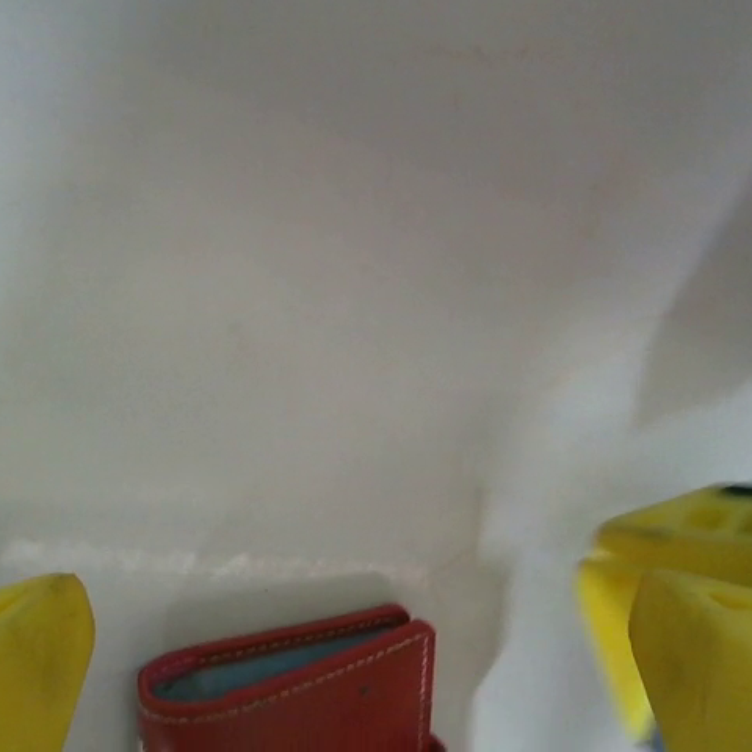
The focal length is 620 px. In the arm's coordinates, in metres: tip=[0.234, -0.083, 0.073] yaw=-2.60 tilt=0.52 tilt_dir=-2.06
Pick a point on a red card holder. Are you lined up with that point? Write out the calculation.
Red card holder: pixel (361, 697)
Going straight down, the gripper lands at: (250, 481)
Offset right in the image ≈ 0.021 m
Offset up in the image ≈ -0.055 m
Image right, in the arm's axes = (cos(yaw), sin(yaw)) = (cos(-2.60), sin(-2.60)) = (-0.857, -0.516)
Image up, in the arm's axes = (-sin(yaw), cos(yaw)) = (0.516, -0.857)
Move = offset right · image right + offset up · image up = 0.021 · (-0.857, -0.516) + (-0.055) · (0.516, -0.857) = (-0.046, 0.036) m
New position = tip + move = (0.234, -0.083) + (-0.046, 0.036) = (0.188, -0.047) m
Distance to move = √((-0.046)² + 0.036²) = 0.058 m
Lined up (within 0.02 m)? 0.058 ≥ 0.02, so no
